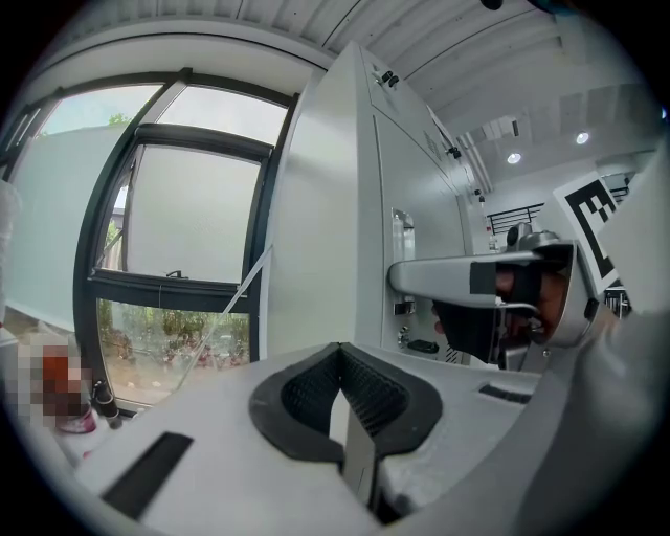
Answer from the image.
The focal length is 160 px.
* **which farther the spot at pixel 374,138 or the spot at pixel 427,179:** spot at pixel 427,179
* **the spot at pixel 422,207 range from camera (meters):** 0.192
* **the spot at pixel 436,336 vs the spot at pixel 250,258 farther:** spot at pixel 250,258
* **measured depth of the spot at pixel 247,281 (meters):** 0.436
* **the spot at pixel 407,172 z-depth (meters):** 0.183
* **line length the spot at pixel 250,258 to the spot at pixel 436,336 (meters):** 0.743
